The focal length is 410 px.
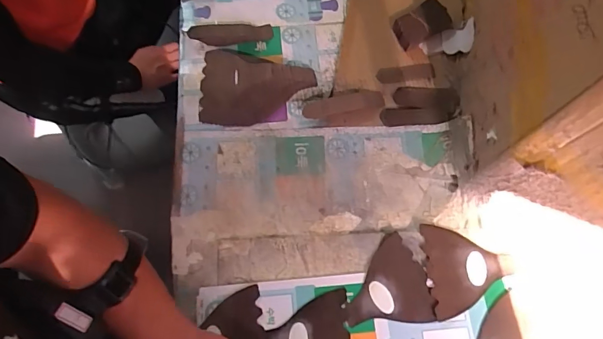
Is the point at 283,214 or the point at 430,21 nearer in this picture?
the point at 283,214

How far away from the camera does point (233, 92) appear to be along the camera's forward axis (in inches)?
28.42

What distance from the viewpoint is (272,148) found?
28.31 inches

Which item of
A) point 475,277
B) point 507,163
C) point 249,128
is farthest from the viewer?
point 249,128

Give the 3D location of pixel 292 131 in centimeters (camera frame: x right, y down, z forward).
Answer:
(-1.5, -6.7, 72.4)

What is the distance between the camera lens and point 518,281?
2.000ft

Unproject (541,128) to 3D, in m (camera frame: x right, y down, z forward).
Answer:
(0.274, -0.046, 0.469)

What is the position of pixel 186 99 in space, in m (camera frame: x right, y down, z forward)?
(-0.208, -0.127, 0.746)

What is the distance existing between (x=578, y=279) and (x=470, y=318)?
157 mm

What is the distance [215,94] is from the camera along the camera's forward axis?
733 millimetres

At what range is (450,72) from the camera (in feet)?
2.491

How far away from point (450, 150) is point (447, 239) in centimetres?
15.0

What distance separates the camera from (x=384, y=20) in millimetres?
777

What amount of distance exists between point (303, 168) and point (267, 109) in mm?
124

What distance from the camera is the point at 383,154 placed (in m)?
0.708

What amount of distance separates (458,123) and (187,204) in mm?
474

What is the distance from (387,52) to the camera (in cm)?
76.6

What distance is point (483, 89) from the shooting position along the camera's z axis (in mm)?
658

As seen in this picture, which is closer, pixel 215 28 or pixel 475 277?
pixel 475 277

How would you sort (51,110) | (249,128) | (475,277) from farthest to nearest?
1. (51,110)
2. (249,128)
3. (475,277)

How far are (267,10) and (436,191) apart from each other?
0.479 m

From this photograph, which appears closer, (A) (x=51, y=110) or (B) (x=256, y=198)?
(B) (x=256, y=198)

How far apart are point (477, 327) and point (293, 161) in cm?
38.2
